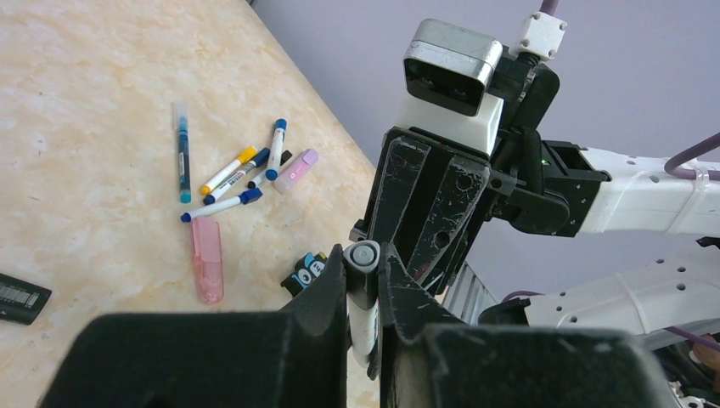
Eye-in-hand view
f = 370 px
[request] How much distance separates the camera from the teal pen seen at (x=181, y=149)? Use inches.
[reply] approx. 15.3 in
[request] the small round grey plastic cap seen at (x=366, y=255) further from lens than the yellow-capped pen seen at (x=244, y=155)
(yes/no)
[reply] no
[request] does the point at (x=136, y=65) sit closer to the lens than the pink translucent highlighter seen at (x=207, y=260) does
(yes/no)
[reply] no
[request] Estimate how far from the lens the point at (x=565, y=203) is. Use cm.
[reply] approx. 27.4 cm
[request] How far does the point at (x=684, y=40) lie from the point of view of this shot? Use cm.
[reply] approx. 52.7 cm
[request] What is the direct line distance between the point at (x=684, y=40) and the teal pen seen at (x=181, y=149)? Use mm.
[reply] approx. 697 mm
